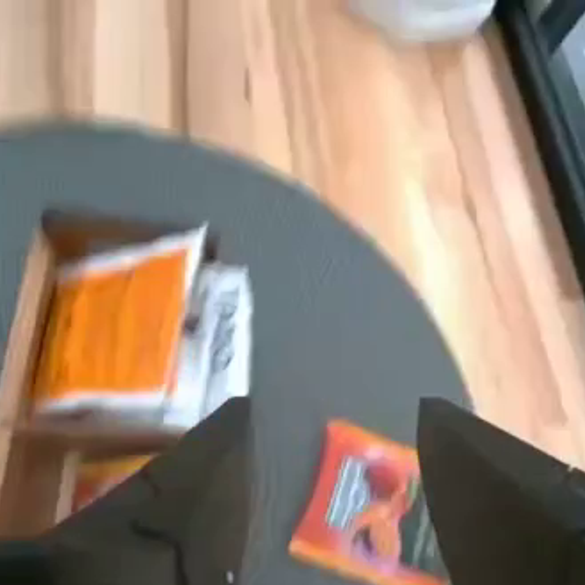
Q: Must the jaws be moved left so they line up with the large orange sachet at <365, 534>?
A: nope
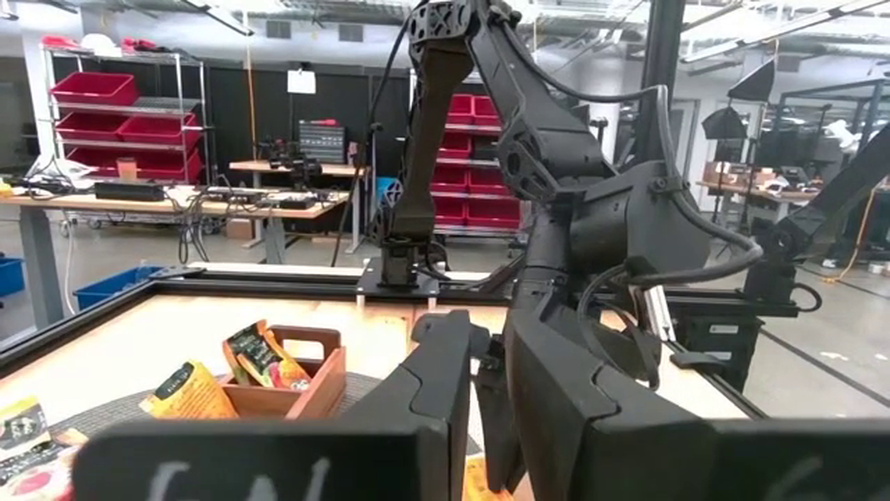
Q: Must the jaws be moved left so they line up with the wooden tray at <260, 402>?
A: yep
